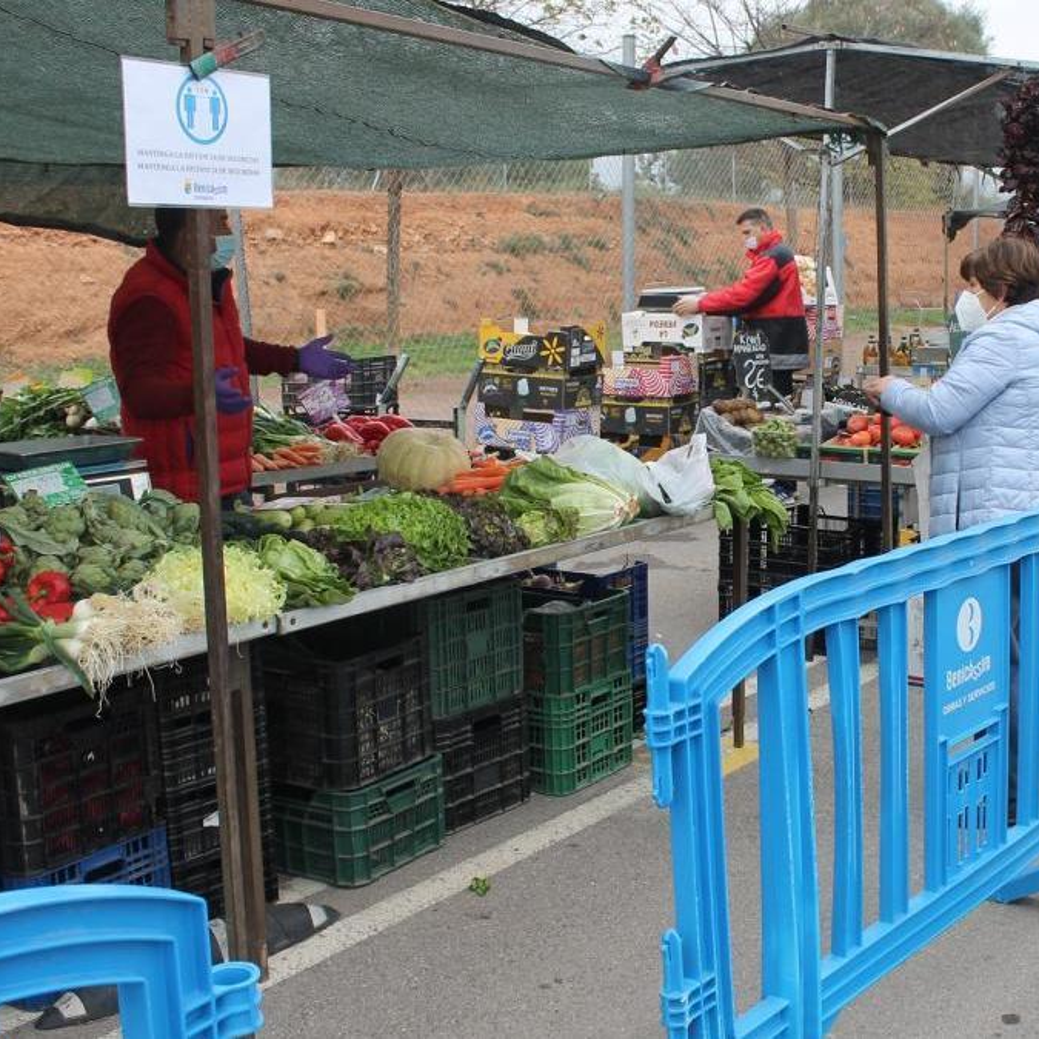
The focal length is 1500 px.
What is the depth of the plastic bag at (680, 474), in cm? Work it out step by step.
Edge pixels: (694, 433), (694, 514)
Actual size ≈ 34.5 cm
Size in pixels = 514 - 433 = 81 px
Distance = focal length * actual size / size in pixels = 1500 * 34.5 / 81 = 638.9 cm
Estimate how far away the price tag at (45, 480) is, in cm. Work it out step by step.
Edge pixels: (13, 493), (83, 478)
Actual size ≈ 23.9 cm
Size in pixels = sqrt((83 - 13)^2 + (493 - 478)^2) = 72 px
Distance = focal length * actual size / size in pixels = 1500 * 23.9 / 72 = 497.9 cm
